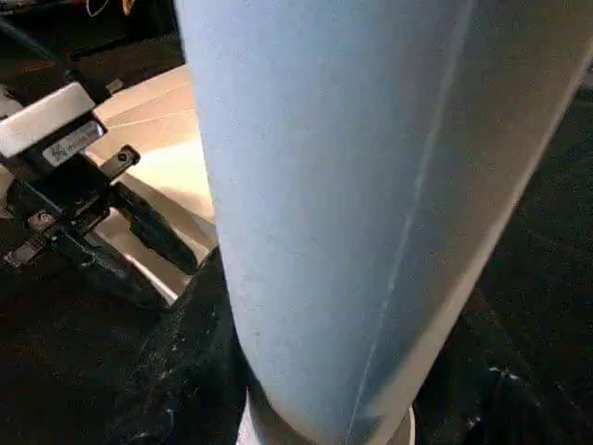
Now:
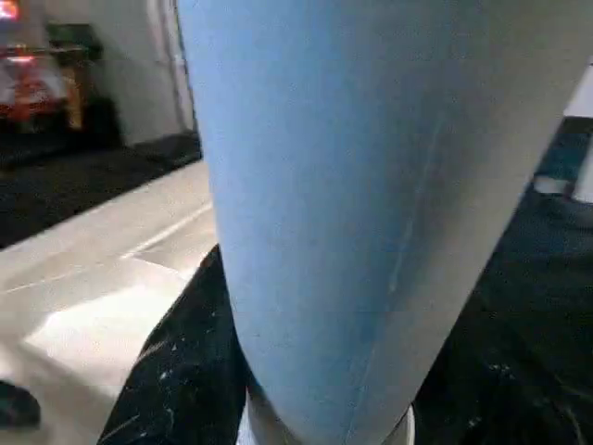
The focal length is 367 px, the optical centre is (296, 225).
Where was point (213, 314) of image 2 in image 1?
on the gripper
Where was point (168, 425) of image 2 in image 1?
on the gripper
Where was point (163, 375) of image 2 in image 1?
on the gripper
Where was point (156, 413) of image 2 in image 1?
on the gripper
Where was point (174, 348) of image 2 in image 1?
on the gripper
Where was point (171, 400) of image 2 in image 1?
on the gripper
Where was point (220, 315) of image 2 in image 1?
on the gripper
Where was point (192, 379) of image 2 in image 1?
on the gripper
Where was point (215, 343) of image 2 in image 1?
on the gripper
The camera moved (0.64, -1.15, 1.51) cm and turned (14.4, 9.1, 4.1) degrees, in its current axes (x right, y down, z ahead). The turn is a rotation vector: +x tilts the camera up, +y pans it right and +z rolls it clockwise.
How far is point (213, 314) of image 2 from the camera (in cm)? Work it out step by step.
Match in image 1: it moves with the camera, so can't triangulate
Estimated depth ≈ 7.1 cm
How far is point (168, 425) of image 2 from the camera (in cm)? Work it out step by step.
Match in image 1: it moves with the camera, so can't triangulate
Estimated depth ≈ 5.4 cm
